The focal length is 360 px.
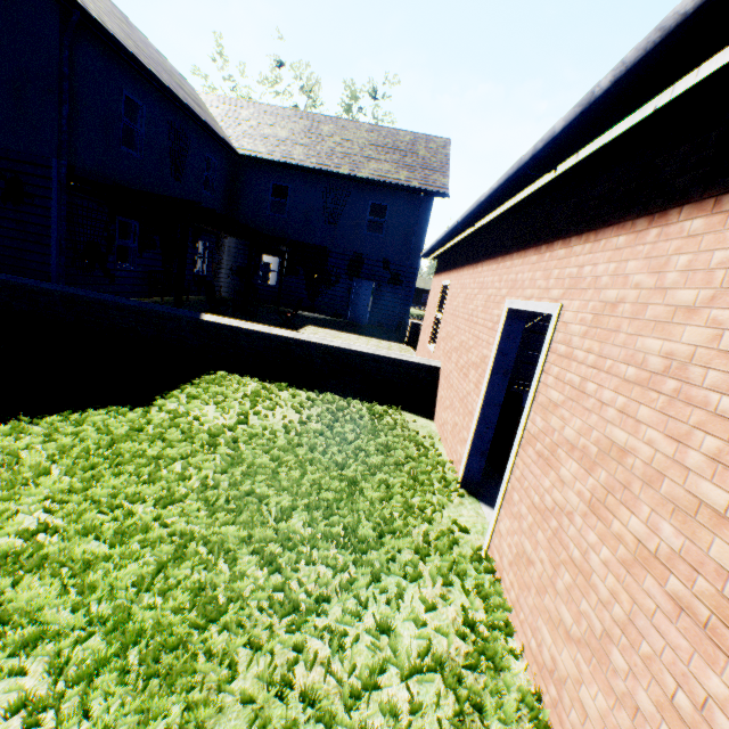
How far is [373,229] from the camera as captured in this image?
28938mm

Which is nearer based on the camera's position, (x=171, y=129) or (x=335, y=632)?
(x=335, y=632)

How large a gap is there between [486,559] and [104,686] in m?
2.61

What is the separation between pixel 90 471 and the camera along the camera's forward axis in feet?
10.2

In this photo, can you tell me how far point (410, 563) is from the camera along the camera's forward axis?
2.80m

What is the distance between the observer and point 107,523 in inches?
105

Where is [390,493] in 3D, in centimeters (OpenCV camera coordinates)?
(26, 130, 365)

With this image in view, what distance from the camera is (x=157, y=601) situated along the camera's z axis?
81.0 inches

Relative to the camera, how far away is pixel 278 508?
3.12 m

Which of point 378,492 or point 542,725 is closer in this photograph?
point 542,725

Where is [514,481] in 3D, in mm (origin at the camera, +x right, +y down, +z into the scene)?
(1203, 938, 2928)

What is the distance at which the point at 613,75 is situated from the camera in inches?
69.7

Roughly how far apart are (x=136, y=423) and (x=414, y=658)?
3.68 metres

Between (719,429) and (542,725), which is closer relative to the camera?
(719,429)

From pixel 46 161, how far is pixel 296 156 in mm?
11587

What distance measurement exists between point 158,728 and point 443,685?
4.62 feet

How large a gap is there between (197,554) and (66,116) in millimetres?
11403

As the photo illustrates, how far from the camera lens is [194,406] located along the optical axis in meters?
4.81

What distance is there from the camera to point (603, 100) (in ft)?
6.18

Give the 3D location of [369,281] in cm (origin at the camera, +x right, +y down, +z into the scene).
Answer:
(26, -417, 1839)

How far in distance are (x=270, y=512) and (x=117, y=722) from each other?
5.07ft

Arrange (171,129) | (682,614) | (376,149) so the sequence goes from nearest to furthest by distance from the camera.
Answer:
(682,614) < (171,129) < (376,149)

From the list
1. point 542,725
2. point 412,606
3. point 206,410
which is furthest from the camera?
point 206,410
